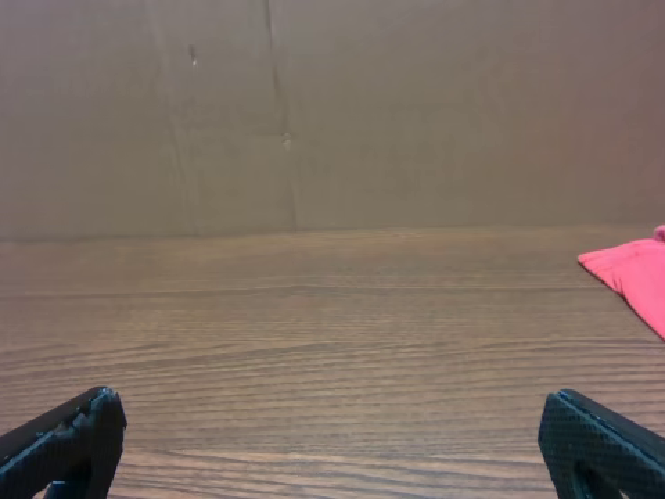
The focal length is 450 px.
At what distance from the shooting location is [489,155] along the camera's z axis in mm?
576

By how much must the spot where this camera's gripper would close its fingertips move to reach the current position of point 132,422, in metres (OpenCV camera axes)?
(-0.153, 0.098, 0.247)

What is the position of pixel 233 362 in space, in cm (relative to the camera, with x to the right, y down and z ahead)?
(-8.7, 10.0, 39.7)

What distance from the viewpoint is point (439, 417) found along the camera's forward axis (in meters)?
0.324

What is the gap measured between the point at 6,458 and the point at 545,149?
0.614m

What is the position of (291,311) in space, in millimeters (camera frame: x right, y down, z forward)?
(-42, 63, 464)

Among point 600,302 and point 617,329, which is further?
point 600,302

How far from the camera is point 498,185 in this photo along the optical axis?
59.2 cm

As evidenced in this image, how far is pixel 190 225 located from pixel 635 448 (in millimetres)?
645

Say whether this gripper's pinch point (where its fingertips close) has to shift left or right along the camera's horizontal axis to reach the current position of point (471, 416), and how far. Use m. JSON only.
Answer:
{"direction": "right", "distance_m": 0.101}

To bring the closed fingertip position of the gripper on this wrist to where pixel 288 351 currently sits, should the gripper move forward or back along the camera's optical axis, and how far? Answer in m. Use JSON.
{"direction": "forward", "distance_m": 0.311}

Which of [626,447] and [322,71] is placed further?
[322,71]

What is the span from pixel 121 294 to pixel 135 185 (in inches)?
7.35

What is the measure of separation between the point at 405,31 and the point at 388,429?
1.420ft

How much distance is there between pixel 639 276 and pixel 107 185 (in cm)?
67.0

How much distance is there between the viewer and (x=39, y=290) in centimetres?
54.6

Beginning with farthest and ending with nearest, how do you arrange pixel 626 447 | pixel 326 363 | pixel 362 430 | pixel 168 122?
pixel 168 122 → pixel 326 363 → pixel 362 430 → pixel 626 447

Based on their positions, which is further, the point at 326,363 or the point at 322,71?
the point at 322,71

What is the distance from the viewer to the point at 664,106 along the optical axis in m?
0.533

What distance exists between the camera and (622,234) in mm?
560

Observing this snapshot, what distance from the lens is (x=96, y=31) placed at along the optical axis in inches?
21.53

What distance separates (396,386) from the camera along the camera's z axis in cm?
35.6

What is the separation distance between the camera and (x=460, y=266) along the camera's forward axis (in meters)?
0.522

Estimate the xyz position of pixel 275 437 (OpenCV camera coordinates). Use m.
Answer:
(-0.041, 0.134, 0.320)

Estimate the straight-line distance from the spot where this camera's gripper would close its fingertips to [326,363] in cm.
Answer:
29.9

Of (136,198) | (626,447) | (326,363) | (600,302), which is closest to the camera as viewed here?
(626,447)

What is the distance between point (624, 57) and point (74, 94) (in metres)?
0.680
